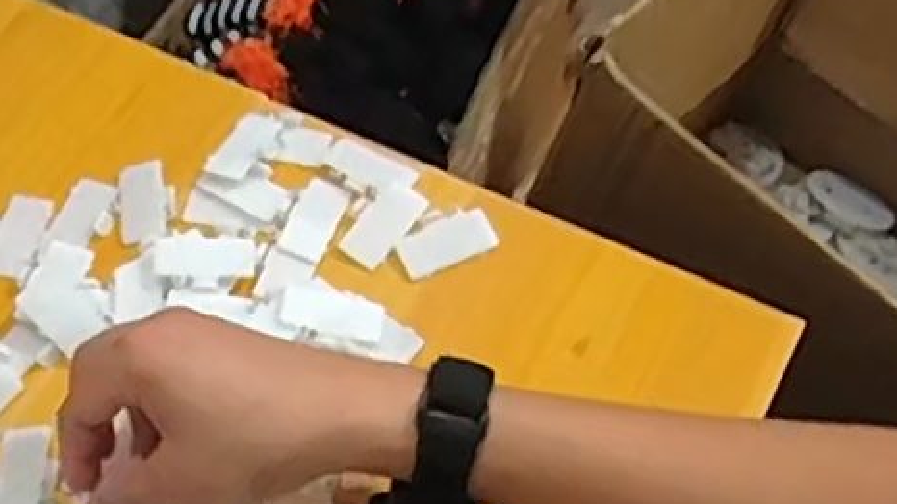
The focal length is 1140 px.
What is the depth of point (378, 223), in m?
0.56
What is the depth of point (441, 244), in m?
0.55
